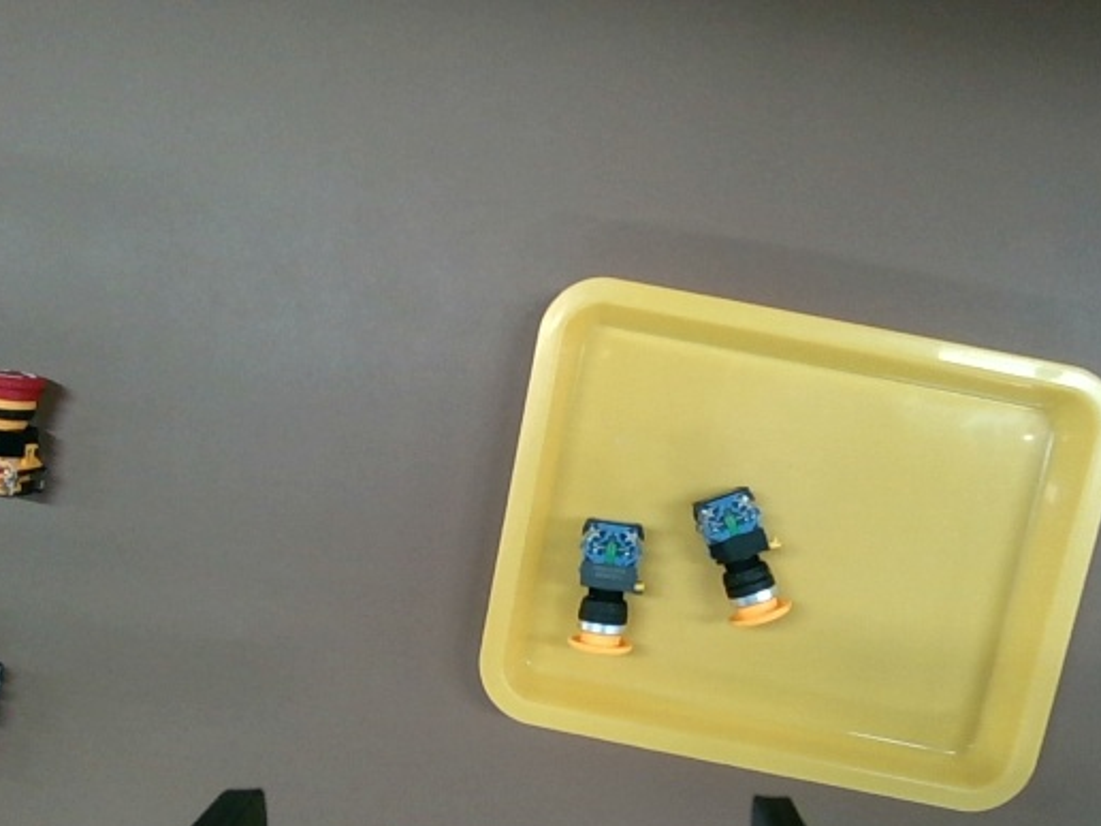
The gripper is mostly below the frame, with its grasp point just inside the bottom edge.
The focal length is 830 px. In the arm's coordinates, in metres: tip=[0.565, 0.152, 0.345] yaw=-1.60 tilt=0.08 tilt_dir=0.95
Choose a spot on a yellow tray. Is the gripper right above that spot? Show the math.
Yellow tray: pixel (924, 474)
Going straight down, the gripper lands at: (587, 580)
Error right in the image ≈ 0.199 m
Error up in the image ≈ 0.058 m
Image right, in the arm's axes = (cos(yaw), sin(yaw)) = (cos(-1.60), sin(-1.60)) = (-0.029, -1.000)
Image up, in the arm's axes = (-sin(yaw), cos(yaw)) = (1.000, -0.029)
Move = error right × image right + error up × image up = 0.199 × (-0.029, -1.000) + 0.058 × (1.000, -0.029) = (0.052, -0.201) m
Target = tip + move = (0.565, 0.152) + (0.052, -0.201) = (0.617, -0.049) m
Length of the move = √(0.052² + (-0.201)²) = 0.208 m
Lined up (within 0.02 m)? 0.208 ≥ 0.02, so no
